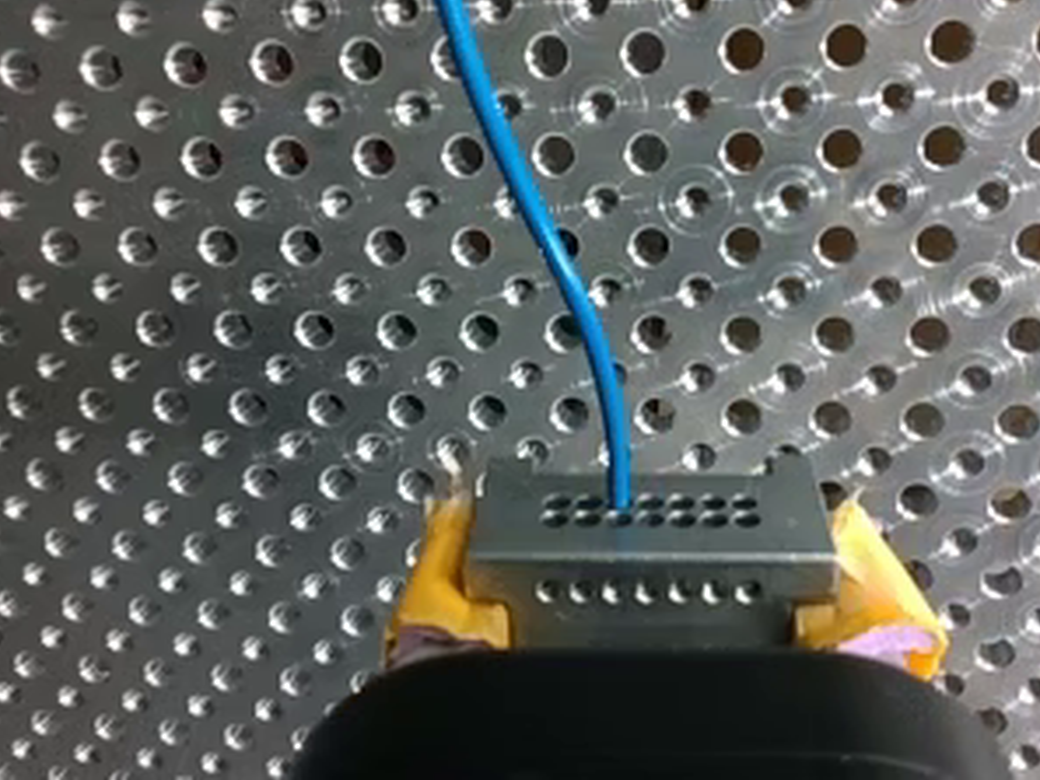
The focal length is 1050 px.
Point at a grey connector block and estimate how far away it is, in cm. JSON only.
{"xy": [684, 571], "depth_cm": 12.5}
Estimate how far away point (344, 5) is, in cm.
22.0
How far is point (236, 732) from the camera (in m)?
0.300
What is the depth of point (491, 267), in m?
0.237
